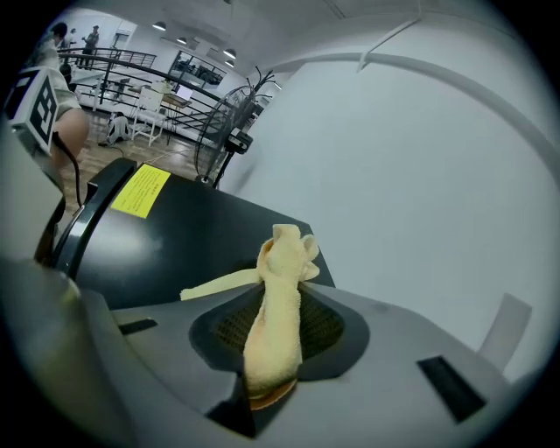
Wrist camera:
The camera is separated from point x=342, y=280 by 17.4 inches.
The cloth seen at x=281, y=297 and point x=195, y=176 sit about 96.8 inches from each other.
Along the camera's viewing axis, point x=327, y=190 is 22.6 inches out.
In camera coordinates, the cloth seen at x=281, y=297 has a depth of 3.4 inches.
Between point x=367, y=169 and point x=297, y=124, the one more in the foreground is point x=367, y=169.
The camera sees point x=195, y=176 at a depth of 75.9 inches.
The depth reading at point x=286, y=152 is 33.4 inches.
